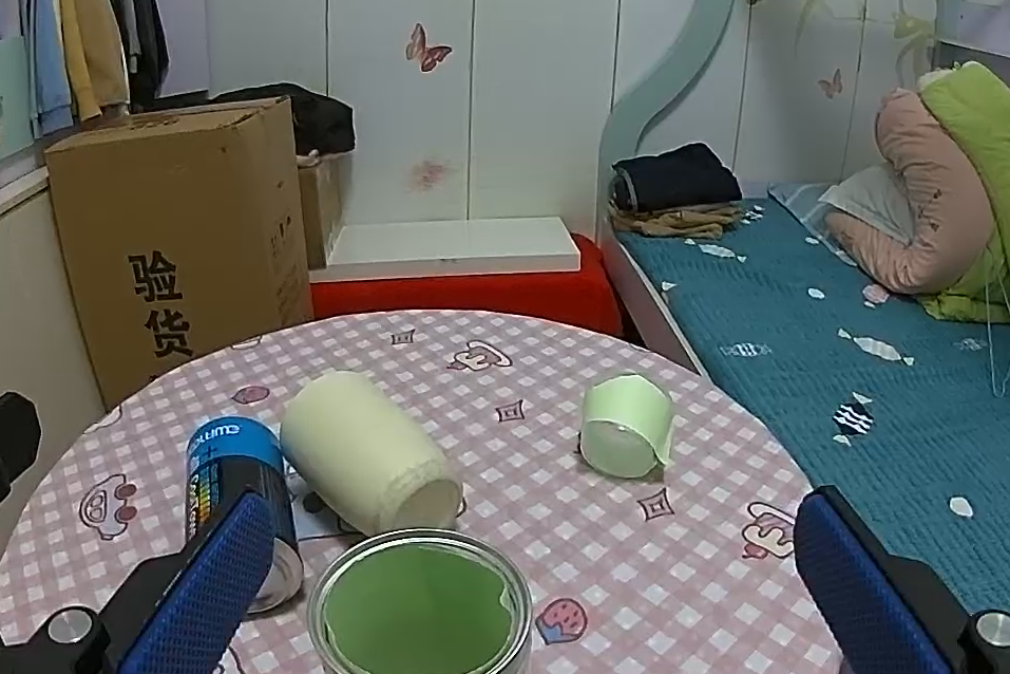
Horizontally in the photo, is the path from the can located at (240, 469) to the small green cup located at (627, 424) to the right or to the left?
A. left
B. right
B

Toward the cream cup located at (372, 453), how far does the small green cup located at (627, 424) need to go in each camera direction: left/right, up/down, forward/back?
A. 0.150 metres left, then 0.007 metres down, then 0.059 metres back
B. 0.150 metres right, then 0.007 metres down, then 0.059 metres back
A

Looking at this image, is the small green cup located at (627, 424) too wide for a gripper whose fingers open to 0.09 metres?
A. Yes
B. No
B

